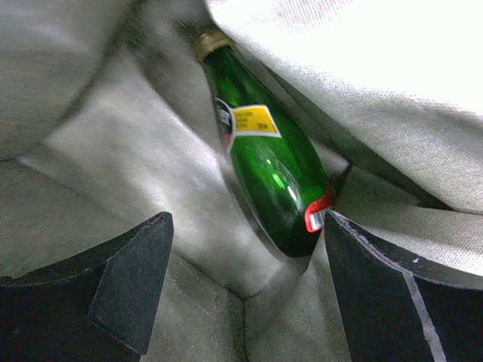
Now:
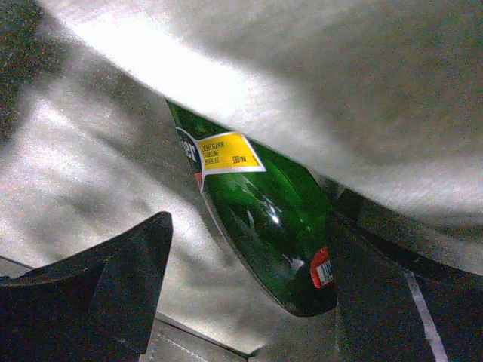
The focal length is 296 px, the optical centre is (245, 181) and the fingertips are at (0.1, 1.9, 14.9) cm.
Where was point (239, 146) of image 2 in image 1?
[263, 116]
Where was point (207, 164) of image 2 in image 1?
[238, 128]
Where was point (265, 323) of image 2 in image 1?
[267, 266]
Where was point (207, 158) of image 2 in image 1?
[239, 123]
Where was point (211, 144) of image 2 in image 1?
[243, 113]
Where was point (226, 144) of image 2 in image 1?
[254, 114]
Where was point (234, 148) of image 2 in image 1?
[259, 118]
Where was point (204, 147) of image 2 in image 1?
[237, 115]
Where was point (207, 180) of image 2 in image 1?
[235, 140]
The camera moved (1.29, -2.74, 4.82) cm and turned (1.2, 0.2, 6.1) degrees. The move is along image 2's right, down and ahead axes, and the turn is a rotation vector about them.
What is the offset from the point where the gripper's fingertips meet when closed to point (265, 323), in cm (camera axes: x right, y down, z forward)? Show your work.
In image 1: (267, 266)
Lens distortion: small
Corrected for the turn = (267, 266) rotated by (-1.2, -0.2, -6.1) degrees = (275, 270)
Parallax in y = 270 - 323 = -53 px
Pixels from centre = 270 - 181 = 89 px
Depth = (focal length * move down - pixels from centre * move ahead) / parallax = (296 * (-2.74) - 89 * 4.82) / (-53) = (-811.04 - 428.98) / (-53) = -1240.02 / (-53) = 23.4 cm
Right of the camera = (x - centre x) * depth / focal length = (265 - 245) * 23.4 / 296 = 1.6 cm
Down from the camera = (y - centre y) * depth / focal length = (323 - 181) * 23.4 / 296 = 11.2 cm
From the fingertips = (right, down, depth) - fingertips = (1.6, 11.2, 23.4) - (0.1, 1.9, 14.9) = (1.5, 9.3, 8.5) cm
Would closing now pinch that exact spot? no
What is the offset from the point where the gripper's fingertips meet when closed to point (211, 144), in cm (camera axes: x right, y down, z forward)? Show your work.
In image 1: (243, 113)
Lens distortion: small
Corrected for the turn = (243, 113) rotated by (-1.2, -0.2, -6.1) degrees = (235, 120)
Parallax in x = 235 - 211 = 24 px
Pixels from centre = 235 - 245 = -10 px
Depth = (focal length * move right - pixels from centre * move ahead) / parallax = (296 * 1.29 - (-10) * 4.82) / 24 = (381.84 - (-48.2)) / 24 = 430.04 / 24 = 17.9 cm
Right of the camera = (x - centre x) * depth / focal length = (211 - 245) * 17.9 / 296 = -2.1 cm
Down from the camera = (y - centre y) * depth / focal length = (144 - 181) * 17.9 / 296 = -2.2 cm
From the fingertips = (right, down, depth) - fingertips = (-2.1, -2.2, 17.9) - (0.1, 1.9, 14.9) = (-2.2, -4.1, 3.0) cm
Would closing now pinch that exact spot? no
